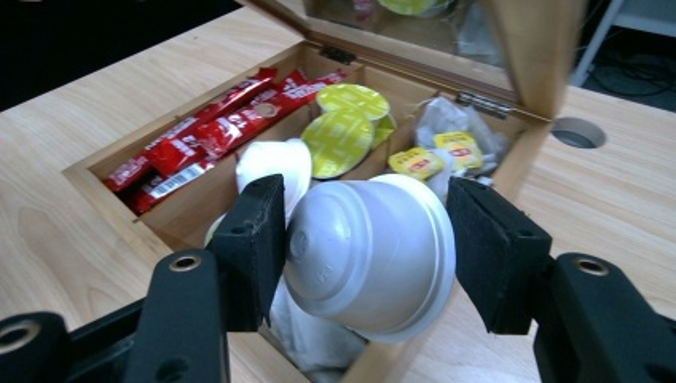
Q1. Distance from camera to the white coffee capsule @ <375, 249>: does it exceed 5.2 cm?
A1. yes

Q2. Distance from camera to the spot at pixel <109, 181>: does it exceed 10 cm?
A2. yes

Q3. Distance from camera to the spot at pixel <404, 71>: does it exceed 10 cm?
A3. yes

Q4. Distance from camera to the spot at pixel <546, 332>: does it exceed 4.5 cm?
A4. yes

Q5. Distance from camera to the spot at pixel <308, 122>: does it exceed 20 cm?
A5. yes

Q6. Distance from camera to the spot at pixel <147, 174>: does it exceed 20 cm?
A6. yes

